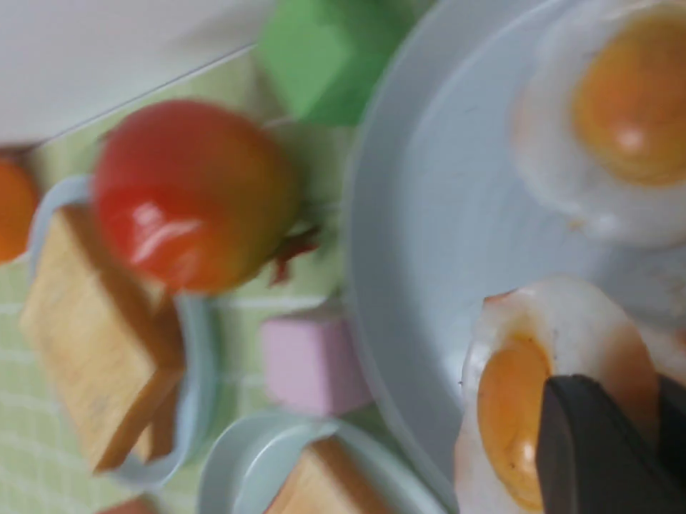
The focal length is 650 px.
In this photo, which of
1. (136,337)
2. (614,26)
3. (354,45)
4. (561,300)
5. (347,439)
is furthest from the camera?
(136,337)

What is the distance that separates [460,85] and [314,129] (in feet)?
0.243

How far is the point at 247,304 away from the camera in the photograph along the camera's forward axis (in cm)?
31.1

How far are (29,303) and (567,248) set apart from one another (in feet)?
1.080

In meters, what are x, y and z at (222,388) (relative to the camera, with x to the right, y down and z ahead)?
(-0.062, 0.068, 0.336)

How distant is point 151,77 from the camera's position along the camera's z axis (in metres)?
0.311

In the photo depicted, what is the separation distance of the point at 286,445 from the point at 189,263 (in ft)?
0.375

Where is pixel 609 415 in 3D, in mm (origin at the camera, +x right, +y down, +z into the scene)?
(39, 23, 94)

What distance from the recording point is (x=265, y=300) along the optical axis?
0.302 meters

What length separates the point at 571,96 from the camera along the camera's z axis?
0.584 feet

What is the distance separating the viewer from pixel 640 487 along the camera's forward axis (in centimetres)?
8.2

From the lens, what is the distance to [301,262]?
28.0 cm

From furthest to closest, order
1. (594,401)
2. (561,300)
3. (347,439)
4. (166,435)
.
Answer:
(166,435)
(347,439)
(561,300)
(594,401)

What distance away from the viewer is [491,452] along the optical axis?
14.7 centimetres

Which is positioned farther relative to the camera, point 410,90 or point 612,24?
point 410,90

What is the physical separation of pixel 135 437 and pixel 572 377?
0.306 m

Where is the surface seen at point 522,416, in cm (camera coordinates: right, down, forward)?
(3.9, 3.5, 14.0)

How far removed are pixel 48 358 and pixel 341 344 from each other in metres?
0.239

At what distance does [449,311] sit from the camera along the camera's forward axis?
22.5cm

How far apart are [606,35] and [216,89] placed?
0.605 feet

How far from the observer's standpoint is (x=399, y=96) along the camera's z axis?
20.8 cm

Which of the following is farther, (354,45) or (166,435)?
(166,435)

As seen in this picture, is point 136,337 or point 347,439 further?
point 136,337
